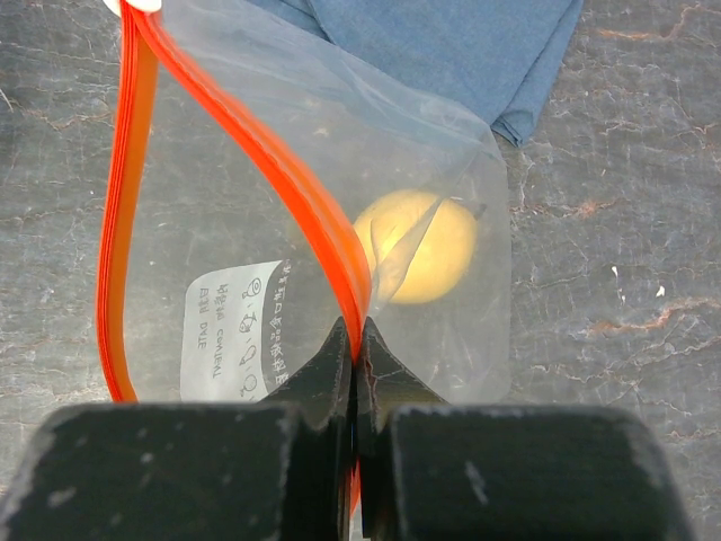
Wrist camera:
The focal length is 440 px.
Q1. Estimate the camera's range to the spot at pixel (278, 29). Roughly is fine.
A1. 32cm

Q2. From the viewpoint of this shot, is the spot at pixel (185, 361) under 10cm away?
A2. no

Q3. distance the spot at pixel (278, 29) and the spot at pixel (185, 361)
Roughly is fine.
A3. 24cm

